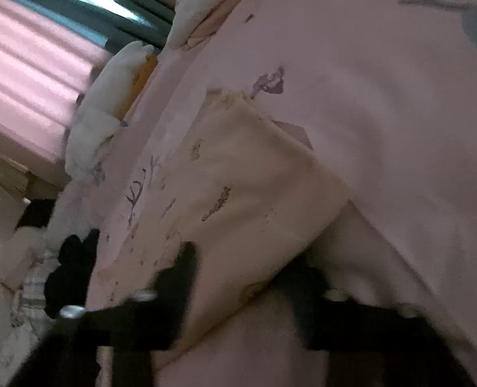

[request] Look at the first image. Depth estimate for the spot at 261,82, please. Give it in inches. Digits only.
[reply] 8.9
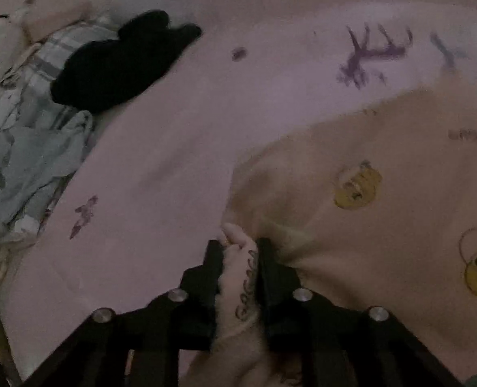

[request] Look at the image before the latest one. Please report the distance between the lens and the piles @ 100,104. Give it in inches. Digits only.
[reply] 26.5
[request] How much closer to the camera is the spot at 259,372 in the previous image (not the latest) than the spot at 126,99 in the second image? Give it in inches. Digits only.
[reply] 12.1
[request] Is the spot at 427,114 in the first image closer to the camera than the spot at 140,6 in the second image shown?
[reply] yep
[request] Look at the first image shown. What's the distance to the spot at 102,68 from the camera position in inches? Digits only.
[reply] 45.2
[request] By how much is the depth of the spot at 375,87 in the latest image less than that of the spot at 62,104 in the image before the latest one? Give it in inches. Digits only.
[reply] 39.7
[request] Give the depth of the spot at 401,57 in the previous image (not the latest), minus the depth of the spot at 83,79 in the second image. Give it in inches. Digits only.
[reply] -11.3
